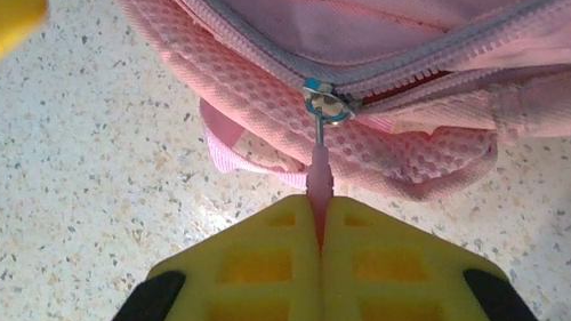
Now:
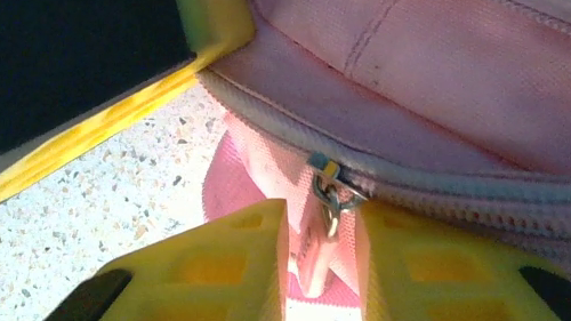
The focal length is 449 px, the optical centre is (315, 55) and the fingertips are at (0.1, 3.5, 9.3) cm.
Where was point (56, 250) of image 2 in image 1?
[93, 190]
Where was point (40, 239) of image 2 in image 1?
[79, 183]
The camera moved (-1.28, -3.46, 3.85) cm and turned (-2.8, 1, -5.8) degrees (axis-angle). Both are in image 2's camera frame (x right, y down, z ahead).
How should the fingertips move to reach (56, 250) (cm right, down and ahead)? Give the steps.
Match in image 1: (93, 190)
Lens distortion: small
Corrected for the turn = (93, 190) rotated by (2.8, -1, 5.8) degrees = (75, 144)
Shift in y = 144 − 250 = -106 px
Pixels from centre = 144 − 55 = 89 px
Depth = (focal length × move down − pixels from centre × move ahead) / shift = (449 × (-3.46) − 89 × 3.85) / (-106) = (-1553.54 − 342.65) / (-106) = -1896.19 / (-106) = 17.9 cm
Right of the camera ≈ -10.5 cm
Down from the camera ≈ 7.8 cm
From the fingertips = (right, down, depth) − fingertips = (-10.5, 7.8, 17.9) − (0.1, 3.5, 9.3) = (-10.6, 4.3, 8.6) cm
If I closed now, would that point be between the fingertips? no
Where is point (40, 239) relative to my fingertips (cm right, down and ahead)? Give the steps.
Match in image 1: (79, 183)
Lens distortion: small
Corrected for the turn = (79, 183) rotated by (2.8, -1, 5.8) degrees = (61, 136)
Shift in y = 136 − 239 = -103 px
Pixels from centre = 136 − 55 = 81 px
Depth = (focal length × move down − pixels from centre × move ahead) / shift = (449 × (-3.46) − 81 × 3.85) / (-103) = (-1553.54 − 311.85) / (-103) = -1865.39 / (-103) = 18.1 cm
Right of the camera ≈ -11.3 cm
Down from the camera ≈ 7.5 cm
From the fingertips = (right, down, depth) − fingertips = (-11.3, 7.5, 18.1) − (0.1, 3.5, 9.3) = (-11.4, 4.0, 8.8) cm
If I closed now, would that point be between the fingertips? no
